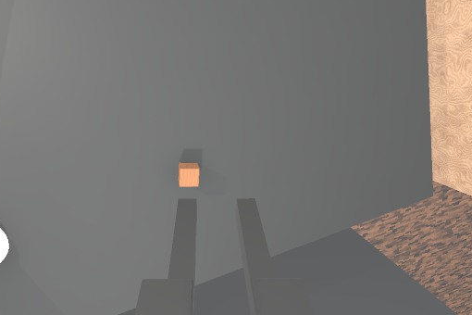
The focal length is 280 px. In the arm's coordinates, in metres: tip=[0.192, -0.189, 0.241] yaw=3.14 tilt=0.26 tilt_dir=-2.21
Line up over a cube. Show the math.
Cube: pixel (189, 174)
Going straight down, the gripper lands at: (182, 126)
Gap right in the image: about 0.006 m
Gap up in the image: about -0.069 m
Image right, in the arm's axes = (cos(yaw), sin(yaw)) = (cos(3.14), sin(3.14)) = (-1.000, 0.002)
Image up, in the arm's axes = (-sin(yaw), cos(yaw)) = (-0.002, -1.000)
Move = gap right * image right + gap up * image up = 0.006 * (-1.000, 0.002) + (-0.069) * (-0.002, -1.000) = (-0.006, 0.069) m
New position = tip + move = (0.192, -0.189) + (-0.006, 0.069) = (0.186, -0.120) m
Distance to move = sqrt((-0.006)^2 + 0.069^2) = 0.069 m
Lined up before moving (within 0.02 m)? 0.069 >= 0.02, so no
